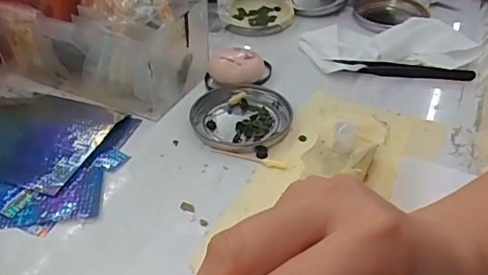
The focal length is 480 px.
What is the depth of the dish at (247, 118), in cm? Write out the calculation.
Edges: (189, 117), (293, 117)
Real size ≈ 8.3 cm
Size in pixels = 293 − 189 = 104 px
Distance from the camera = focal length × real size ÷ size in pixels = 480 × 8.3 ÷ 104 = 38.3 cm
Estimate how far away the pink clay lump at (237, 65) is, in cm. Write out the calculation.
Edges: (208, 68), (266, 68)
Real size ≈ 5.1 cm
Size in pixels = 266 − 208 = 58 px
Distance from the camera = focal length × real size ÷ size in pixels = 480 × 5.1 ÷ 58 = 42.2 cm
